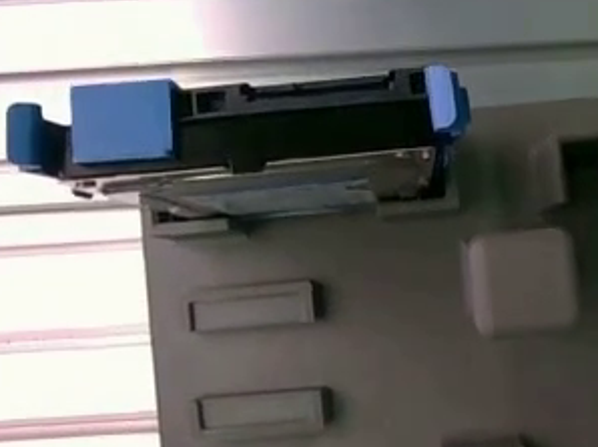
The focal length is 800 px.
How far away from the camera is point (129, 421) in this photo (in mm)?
372

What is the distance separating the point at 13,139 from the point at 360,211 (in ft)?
0.570

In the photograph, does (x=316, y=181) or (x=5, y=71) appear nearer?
(x=316, y=181)

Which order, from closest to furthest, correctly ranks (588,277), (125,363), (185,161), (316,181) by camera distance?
(185,161)
(316,181)
(588,277)
(125,363)

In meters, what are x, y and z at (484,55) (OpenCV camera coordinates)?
(0.085, -0.078, 0.359)

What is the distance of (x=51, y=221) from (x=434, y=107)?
236 mm

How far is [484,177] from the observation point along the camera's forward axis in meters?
0.348

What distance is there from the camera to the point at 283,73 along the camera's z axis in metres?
0.371

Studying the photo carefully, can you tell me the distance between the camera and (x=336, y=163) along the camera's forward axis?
0.707 feet

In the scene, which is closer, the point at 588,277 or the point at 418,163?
the point at 418,163

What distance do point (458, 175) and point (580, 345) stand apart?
0.309 ft

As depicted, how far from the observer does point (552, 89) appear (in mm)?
353

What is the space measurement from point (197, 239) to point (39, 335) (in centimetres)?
8.6

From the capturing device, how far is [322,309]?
0.355 m

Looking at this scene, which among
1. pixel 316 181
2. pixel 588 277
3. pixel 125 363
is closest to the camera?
pixel 316 181

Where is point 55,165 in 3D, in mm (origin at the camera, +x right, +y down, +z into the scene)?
(-63, -15, 221)

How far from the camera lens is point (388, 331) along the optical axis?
0.351 metres

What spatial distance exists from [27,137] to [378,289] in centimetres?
18.1

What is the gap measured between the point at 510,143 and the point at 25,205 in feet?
0.730

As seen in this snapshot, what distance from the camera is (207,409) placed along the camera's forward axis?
353mm

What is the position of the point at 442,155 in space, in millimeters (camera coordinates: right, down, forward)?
(42, -20, 229)

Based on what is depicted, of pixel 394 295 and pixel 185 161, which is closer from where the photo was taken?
pixel 185 161

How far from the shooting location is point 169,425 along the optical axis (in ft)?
1.183
